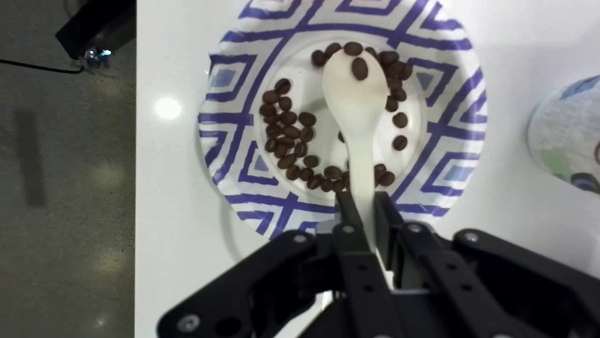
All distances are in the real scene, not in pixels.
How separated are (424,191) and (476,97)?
0.056m

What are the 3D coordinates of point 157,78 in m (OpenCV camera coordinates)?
(-0.091, -0.058, 0.215)

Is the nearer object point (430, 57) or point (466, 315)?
point (466, 315)

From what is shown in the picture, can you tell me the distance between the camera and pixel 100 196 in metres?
1.187

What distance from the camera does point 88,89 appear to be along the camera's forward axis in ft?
3.654

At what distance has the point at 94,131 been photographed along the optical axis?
3.743 feet

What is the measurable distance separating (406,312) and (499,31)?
0.602 feet

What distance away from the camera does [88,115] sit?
1.131 m

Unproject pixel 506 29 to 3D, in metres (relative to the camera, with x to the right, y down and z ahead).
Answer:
(0.118, -0.082, 0.199)

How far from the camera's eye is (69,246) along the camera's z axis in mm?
1233

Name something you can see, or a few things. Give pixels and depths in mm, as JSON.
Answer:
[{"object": "cream plastic spoon", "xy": [359, 108], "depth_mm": 177}]

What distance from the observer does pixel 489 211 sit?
0.739 ft

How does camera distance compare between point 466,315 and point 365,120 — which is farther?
point 365,120

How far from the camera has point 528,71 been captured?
0.668 feet

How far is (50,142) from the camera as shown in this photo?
116.0 centimetres

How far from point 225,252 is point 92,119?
3.685 feet

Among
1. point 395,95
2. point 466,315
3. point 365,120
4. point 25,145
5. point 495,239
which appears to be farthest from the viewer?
point 25,145

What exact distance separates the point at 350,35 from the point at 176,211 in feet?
0.515
